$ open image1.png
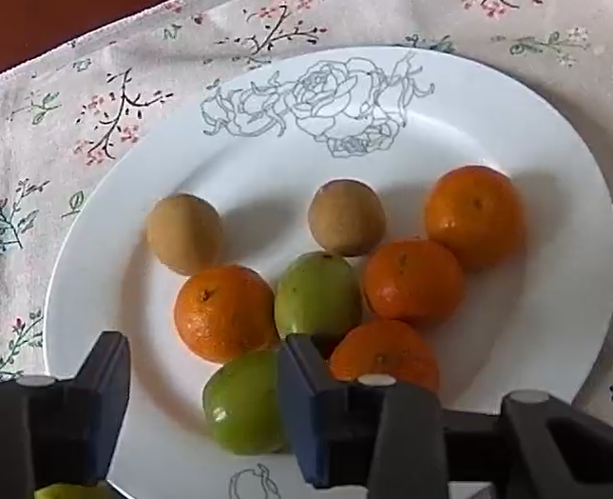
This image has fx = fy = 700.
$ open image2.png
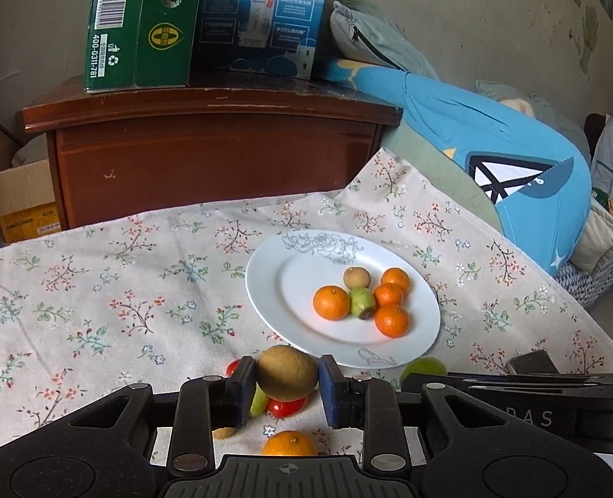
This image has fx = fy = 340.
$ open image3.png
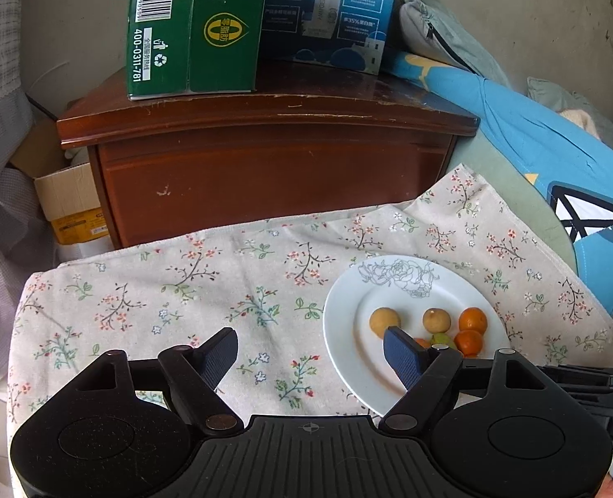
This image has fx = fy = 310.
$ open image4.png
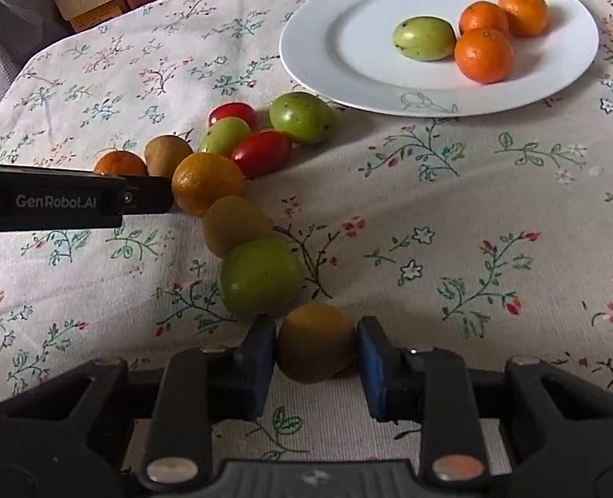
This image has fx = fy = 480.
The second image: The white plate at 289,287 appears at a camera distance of 33.4 cm.
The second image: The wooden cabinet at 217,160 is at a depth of 39.7 cm.
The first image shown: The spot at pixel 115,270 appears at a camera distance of 26.4 cm.
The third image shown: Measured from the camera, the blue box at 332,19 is 40.1 cm away.
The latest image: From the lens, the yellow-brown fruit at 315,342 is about 13.4 cm away.
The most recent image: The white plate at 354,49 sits 28.6 cm from the camera.
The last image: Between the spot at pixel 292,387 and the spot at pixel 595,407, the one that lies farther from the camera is the spot at pixel 292,387.
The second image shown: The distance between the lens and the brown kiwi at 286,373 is 13.4 cm.
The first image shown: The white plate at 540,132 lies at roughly 24.5 cm from the camera.
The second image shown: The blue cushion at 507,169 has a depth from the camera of 33.5 cm.
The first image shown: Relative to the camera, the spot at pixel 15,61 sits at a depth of 37.4 cm.
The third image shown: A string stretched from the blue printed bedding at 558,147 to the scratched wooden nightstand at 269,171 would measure 33.5 cm.
